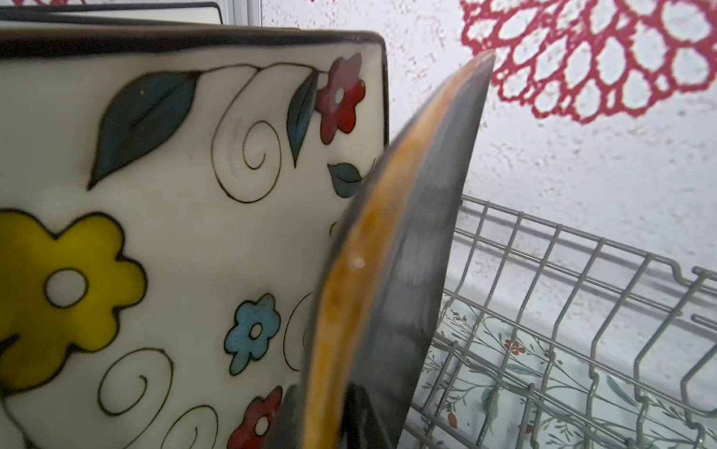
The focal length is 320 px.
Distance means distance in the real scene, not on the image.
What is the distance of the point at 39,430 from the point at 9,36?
0.312 ft

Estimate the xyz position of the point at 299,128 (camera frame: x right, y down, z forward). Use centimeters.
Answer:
(-2.8, -4.1, 14.4)

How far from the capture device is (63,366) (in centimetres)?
8.4

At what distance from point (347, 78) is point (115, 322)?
14.1 cm

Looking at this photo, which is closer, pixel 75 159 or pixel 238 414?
pixel 75 159

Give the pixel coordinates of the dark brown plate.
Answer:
(408, 250)

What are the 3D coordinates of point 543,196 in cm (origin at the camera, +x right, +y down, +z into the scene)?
(17.2, -2.4, 32.0)

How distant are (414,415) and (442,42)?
0.307 meters

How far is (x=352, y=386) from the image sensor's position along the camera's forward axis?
8.9 cm

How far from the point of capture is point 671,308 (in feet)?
0.921

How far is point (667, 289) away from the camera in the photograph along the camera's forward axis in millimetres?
286

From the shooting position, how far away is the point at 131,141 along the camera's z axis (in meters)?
0.088

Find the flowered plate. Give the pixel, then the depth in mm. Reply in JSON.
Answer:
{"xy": [121, 241], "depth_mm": 92}

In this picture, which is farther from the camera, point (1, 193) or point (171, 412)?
point (171, 412)

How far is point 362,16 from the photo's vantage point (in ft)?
1.156

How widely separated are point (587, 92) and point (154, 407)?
346mm

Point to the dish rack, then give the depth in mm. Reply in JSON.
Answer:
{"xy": [615, 340], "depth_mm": 304}

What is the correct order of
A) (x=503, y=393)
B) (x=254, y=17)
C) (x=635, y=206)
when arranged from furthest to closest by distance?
(x=254, y=17) > (x=635, y=206) > (x=503, y=393)

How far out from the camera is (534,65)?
0.946 ft

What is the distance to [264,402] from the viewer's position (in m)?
0.167
